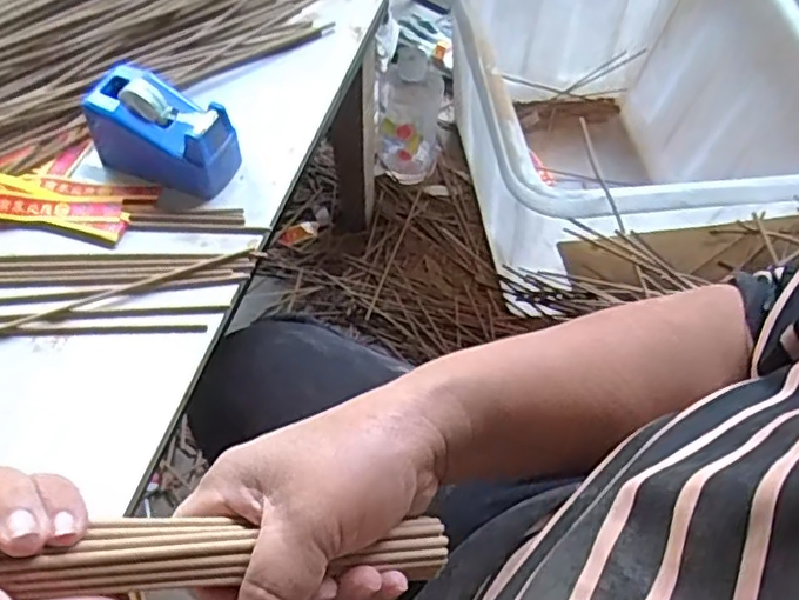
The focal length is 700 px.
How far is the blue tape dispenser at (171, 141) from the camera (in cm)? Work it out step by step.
Edges: (83, 97), (236, 173)
Real span ≈ 12.3 cm
Span in pixels = √((236 − 83)² + (173 − 97)²) = 171 px
Depth = focal length × real span ÷ span in pixels = 700 × 12.3 ÷ 171 = 50.4 cm
